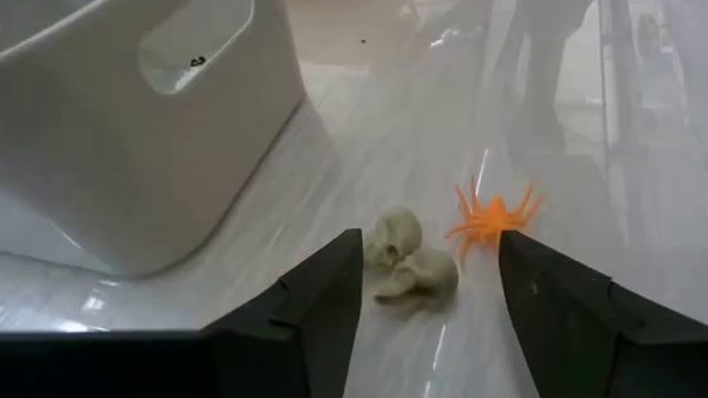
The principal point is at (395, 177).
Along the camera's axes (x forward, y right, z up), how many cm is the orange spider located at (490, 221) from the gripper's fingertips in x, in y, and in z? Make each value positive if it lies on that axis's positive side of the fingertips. (2.1, 2.0, 0.5)
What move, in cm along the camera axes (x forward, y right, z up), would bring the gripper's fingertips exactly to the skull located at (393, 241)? (1.1, -1.1, 0.0)
